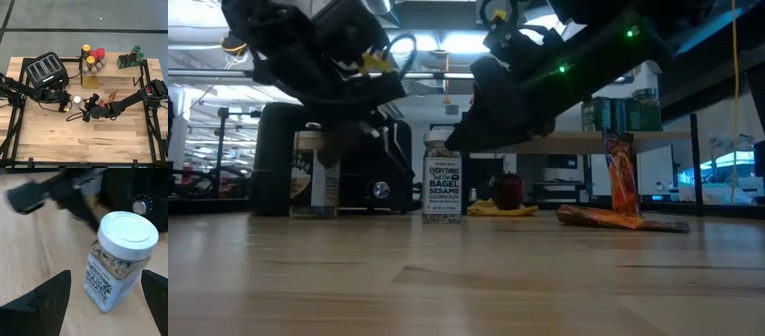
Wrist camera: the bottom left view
which of the jar near (119, 259) and the spot at pixel (150, 324) does the camera see from farther away
1) the spot at pixel (150, 324)
2) the jar near (119, 259)
=> 1)
Can you tell how far the spot at pixel (134, 204) is from the camera?
1) 115.6 centimeters
2) 26.2 centimeters
3) 242.9 centimeters
4) 55.0 centimeters
=> 2)
I'd like the distance from the camera to the spot at pixel (129, 291).
1) 5.1 centimeters
2) 18.3 centimeters
3) 9.7 centimeters
=> 2)
What is the distance between the camera and the spot at pixel (57, 303)?
1) 13.3 centimeters
2) 4.5 centimeters
3) 7.7 centimeters
=> 3)
closest to cam between the spot at pixel (106, 254) and the spot at pixel (164, 272)?
1) the spot at pixel (106, 254)
2) the spot at pixel (164, 272)
=> 1)
I'd like the distance from the camera to the spot at pixel (118, 312).
1) 107.3 centimeters
2) 32.4 centimeters
3) 17.8 centimeters
4) 58.9 centimeters
=> 3)
